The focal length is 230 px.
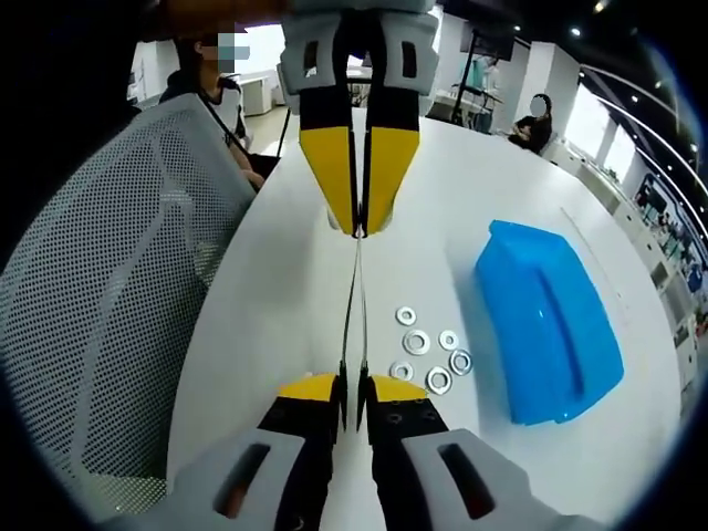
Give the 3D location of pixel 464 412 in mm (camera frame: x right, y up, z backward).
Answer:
(72, -95, -123)

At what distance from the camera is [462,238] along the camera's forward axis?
0.235m

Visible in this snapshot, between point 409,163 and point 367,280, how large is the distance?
0.376 feet

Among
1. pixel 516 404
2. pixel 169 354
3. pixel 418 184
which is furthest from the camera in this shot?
pixel 418 184

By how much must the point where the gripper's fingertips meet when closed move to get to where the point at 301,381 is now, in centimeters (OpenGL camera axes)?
(-2.9, 1.2, 3.1)

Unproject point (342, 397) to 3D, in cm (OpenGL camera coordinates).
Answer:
(-0.7, -6.6, -10.9)

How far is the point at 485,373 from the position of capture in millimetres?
142

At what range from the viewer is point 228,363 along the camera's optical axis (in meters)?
0.131

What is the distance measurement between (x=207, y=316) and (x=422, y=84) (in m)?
0.199

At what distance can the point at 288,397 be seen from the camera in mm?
78

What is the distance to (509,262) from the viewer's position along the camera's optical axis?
149 millimetres

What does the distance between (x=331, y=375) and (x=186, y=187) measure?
216 millimetres

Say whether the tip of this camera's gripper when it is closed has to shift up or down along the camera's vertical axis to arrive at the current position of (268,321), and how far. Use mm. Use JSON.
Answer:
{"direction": "up", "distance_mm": 25}

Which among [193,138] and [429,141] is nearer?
[193,138]

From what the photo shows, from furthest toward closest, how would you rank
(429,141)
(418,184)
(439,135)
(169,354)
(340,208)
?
(439,135) → (429,141) → (418,184) → (169,354) → (340,208)

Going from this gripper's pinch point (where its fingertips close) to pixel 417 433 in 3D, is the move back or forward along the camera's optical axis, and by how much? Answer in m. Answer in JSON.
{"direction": "back", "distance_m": 0.067}

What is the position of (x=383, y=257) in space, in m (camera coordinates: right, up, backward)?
(0.024, 0.012, -0.206)

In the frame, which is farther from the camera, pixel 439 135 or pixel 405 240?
pixel 439 135

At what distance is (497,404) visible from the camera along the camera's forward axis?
0.411 feet

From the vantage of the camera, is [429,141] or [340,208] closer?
[340,208]

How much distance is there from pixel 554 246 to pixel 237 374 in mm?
314

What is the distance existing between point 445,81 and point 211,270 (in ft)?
13.479

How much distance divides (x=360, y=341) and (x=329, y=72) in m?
0.156

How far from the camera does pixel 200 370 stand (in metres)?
0.124

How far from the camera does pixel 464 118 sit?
68.19 inches

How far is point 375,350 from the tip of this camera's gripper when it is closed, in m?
0.028

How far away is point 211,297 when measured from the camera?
0.162 meters
